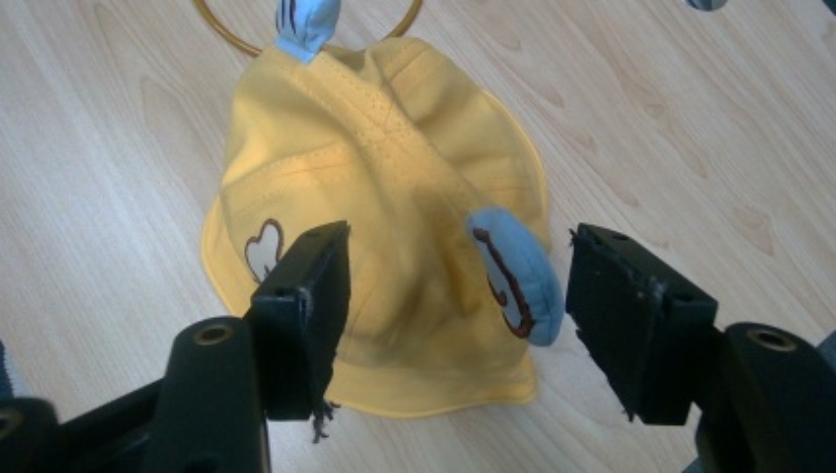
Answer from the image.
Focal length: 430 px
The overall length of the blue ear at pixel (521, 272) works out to 0.04 m.
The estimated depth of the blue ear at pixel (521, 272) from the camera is 0.11 m.
